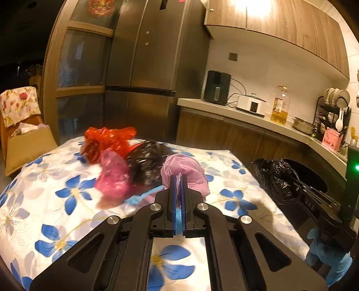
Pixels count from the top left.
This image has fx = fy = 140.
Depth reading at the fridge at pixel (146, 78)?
About 879 millimeters
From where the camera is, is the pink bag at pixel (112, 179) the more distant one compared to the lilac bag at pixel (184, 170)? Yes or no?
Yes
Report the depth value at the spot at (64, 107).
About 823 millimeters
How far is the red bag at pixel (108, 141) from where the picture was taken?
About 290 millimeters
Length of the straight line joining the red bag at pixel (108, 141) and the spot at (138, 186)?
About 142 millimeters
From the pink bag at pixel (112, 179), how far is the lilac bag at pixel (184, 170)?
About 151 millimeters
